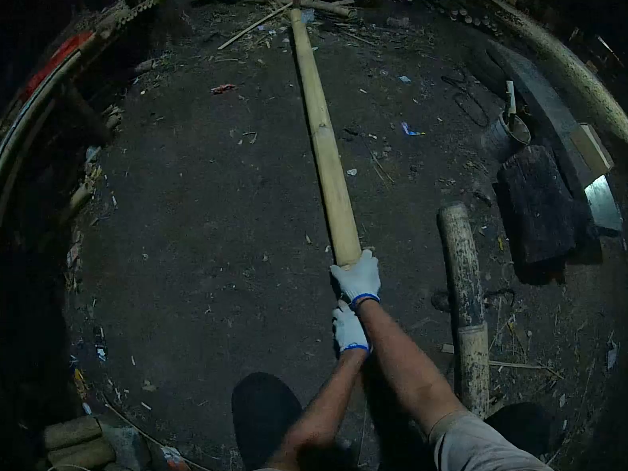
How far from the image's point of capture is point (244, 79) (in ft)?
2.891

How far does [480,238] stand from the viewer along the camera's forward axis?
71.4 cm

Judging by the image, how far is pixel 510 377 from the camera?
54.7 cm

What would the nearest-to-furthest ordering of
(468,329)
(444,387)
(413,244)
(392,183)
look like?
(444,387) → (468,329) → (413,244) → (392,183)

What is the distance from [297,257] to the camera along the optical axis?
0.676 m

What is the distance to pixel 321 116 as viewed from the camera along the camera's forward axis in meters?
0.718

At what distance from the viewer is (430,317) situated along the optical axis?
2.062ft

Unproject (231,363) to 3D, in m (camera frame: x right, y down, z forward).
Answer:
(-0.227, 0.336, 0.563)

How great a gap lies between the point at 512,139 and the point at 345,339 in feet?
3.126

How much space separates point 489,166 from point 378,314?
831mm

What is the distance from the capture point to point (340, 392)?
0.385 metres

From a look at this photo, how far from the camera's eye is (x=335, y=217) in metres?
0.636

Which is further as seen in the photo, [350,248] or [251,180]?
[251,180]

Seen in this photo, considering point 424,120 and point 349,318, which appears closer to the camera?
point 349,318

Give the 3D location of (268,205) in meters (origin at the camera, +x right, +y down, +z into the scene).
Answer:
(-0.135, -0.089, 0.711)

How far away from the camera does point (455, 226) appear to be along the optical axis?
0.628 meters

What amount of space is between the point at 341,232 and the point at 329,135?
30.7 centimetres

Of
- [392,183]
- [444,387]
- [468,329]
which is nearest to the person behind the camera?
[444,387]

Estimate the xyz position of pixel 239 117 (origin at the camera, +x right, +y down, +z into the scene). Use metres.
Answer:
(-0.282, -0.433, 0.801)

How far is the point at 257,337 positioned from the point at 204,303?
0.180 m

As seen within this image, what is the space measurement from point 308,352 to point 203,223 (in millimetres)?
478

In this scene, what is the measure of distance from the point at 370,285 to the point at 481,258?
0.466 m

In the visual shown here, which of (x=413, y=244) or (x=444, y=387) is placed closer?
(x=444, y=387)
